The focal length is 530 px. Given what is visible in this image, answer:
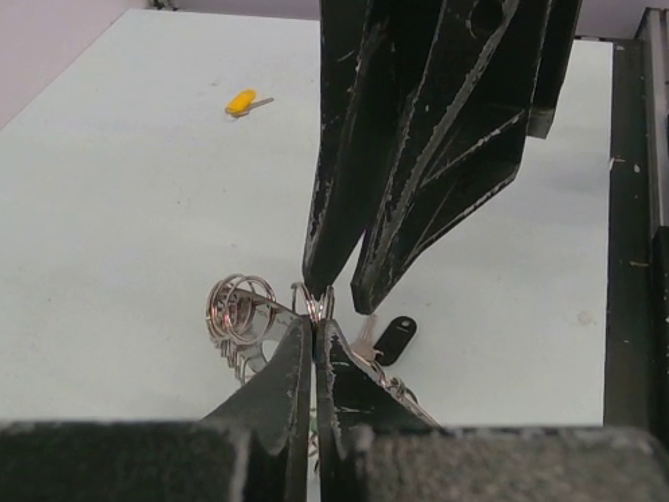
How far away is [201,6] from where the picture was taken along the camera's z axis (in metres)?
0.89

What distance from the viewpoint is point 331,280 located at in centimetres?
16.2

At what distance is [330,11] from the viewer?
0.15 metres

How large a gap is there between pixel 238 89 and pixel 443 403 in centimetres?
47.3

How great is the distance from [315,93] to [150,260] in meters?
0.29

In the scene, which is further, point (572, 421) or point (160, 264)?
point (160, 264)

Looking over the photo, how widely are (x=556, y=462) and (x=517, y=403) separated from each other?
374mm

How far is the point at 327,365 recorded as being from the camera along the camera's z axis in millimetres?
107

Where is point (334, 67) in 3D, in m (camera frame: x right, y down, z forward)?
(0.000, -0.051, 0.147)

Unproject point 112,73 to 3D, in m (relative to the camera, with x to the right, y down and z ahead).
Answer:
(-0.307, -0.245, 0.722)

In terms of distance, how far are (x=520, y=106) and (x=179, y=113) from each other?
559 millimetres

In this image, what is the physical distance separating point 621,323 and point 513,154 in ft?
1.00

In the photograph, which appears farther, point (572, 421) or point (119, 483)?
point (572, 421)

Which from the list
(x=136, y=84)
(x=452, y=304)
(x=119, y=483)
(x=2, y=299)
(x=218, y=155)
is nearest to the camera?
(x=119, y=483)

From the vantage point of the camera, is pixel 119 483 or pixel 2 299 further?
pixel 2 299

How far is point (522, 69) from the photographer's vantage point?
0.16 m

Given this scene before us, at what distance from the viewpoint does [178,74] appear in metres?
0.71

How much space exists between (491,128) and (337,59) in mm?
52

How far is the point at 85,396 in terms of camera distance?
40.8cm

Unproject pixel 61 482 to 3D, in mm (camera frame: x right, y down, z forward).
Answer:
(-17, 15, 32)

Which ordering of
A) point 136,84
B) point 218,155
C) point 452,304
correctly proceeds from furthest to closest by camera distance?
point 136,84 > point 218,155 > point 452,304

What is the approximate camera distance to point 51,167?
601 mm

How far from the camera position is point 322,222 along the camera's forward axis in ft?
0.49
